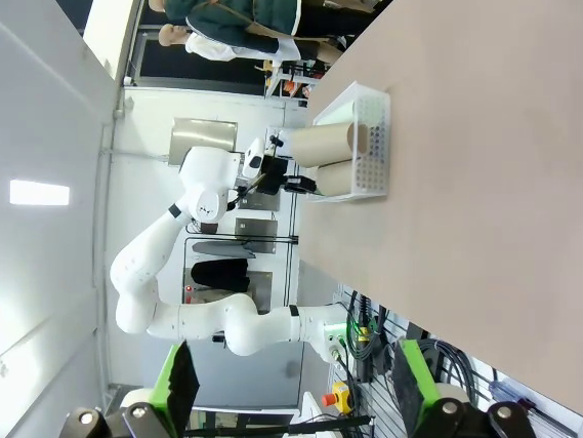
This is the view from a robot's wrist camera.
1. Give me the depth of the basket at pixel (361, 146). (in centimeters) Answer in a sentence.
The range from the camera to the basket at pixel (361, 146) is 63.7 centimeters.
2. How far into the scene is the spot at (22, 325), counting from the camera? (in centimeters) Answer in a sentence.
The z-distance from the camera to the spot at (22, 325) is 221.3 centimeters.
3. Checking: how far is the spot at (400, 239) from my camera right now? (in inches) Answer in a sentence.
The spot at (400, 239) lies at roughly 23.6 inches from the camera.
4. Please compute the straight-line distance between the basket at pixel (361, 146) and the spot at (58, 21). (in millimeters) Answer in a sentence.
The basket at pixel (361, 146) and the spot at (58, 21) sit about 2727 millimeters from each other.
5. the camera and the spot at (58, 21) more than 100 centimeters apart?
Yes
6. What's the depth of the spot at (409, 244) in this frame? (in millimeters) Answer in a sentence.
Measured from the camera, the spot at (409, 244) is 567 millimeters away.
